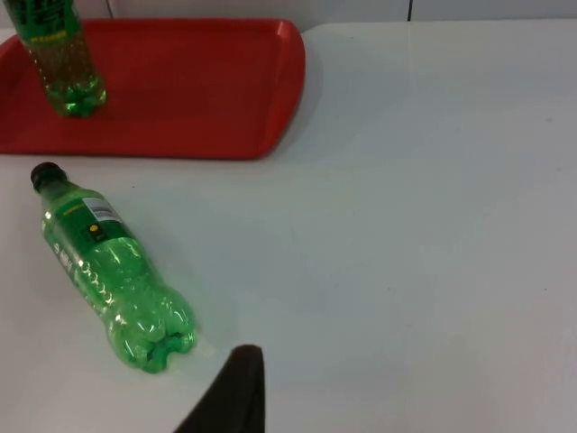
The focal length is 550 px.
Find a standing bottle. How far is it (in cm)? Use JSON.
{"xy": [58, 54], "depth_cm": 56.5}
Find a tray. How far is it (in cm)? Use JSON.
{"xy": [199, 89], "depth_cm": 65.2}
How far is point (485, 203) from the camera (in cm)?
51.5
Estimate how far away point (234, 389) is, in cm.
9.4
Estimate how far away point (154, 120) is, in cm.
61.9
